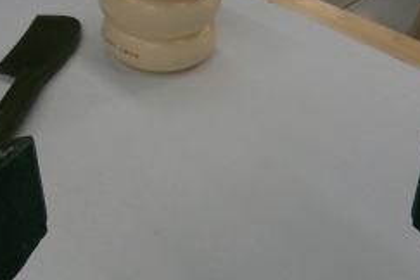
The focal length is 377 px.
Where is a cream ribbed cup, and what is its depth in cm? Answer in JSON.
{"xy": [161, 6], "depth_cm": 28.0}
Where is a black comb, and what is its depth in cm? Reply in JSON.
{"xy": [26, 78], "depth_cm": 29.1}
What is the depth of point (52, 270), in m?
0.201
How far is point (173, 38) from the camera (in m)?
0.302
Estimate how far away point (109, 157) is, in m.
0.258
